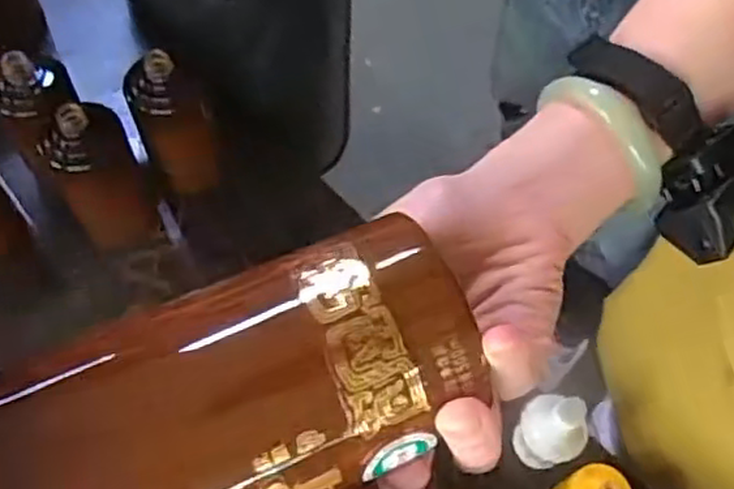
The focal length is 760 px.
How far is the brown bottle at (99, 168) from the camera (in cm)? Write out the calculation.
Endpoints: (64, 103), (132, 249)
Actual span: about 16.8 cm
Apparent span = sqrt((132 - 64)^2 + (249 - 103)^2) = 161 px
Depth = focal length * actual span / apparent span = 760 * 16.8 / 161 = 79.3 cm
